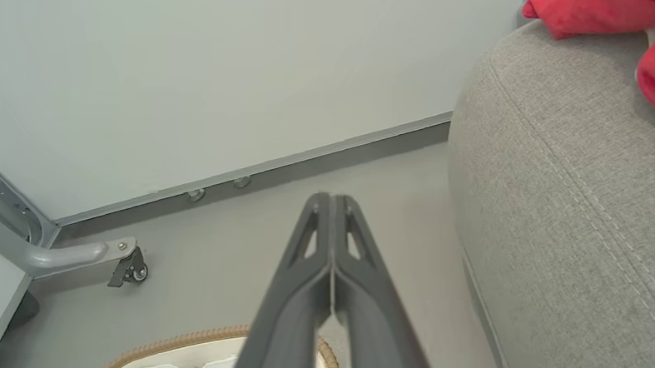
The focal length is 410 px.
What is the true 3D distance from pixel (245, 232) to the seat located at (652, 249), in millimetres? 653 mm
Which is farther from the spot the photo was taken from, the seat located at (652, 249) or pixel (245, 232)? Pixel (245, 232)
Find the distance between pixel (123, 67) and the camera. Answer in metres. 0.625 m
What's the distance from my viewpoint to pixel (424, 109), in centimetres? 71.7 cm
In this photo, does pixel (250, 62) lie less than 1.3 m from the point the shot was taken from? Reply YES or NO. YES
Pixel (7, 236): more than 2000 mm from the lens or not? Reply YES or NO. NO
